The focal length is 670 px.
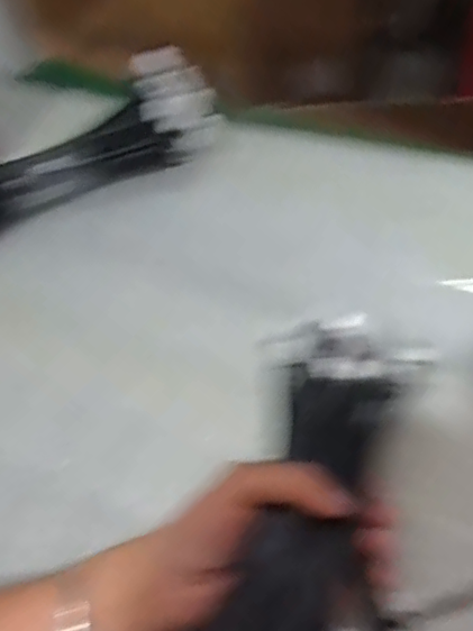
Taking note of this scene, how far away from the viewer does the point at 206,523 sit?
0.31 metres

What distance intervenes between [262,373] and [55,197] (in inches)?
9.94

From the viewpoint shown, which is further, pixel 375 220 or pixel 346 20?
pixel 346 20

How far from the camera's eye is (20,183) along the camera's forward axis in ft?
1.71

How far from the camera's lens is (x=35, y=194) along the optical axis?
0.53 m

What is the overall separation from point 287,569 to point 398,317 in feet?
0.69

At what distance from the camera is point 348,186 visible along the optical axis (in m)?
0.48

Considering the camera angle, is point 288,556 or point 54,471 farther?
point 54,471

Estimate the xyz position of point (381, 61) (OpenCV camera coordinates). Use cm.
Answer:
(37.1, -63.2, 171.8)

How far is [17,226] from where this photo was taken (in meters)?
0.53

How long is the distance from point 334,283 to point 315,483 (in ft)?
0.62

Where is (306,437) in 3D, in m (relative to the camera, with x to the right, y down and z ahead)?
(0.037, 0.063, 0.335)

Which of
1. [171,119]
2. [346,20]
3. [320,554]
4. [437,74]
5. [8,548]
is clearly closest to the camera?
[320,554]

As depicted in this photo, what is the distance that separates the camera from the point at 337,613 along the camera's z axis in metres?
0.28

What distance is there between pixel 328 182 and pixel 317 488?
25.8 cm

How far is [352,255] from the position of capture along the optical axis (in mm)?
463

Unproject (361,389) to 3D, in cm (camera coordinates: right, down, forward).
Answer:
(6.5, 3.8, 33.7)

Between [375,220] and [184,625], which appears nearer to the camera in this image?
[184,625]

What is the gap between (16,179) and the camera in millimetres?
518

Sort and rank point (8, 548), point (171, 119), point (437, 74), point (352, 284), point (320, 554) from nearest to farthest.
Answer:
point (320, 554)
point (8, 548)
point (352, 284)
point (171, 119)
point (437, 74)

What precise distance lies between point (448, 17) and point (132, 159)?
1.54m

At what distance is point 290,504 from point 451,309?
21.3 cm

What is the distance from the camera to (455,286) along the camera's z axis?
45.0 centimetres
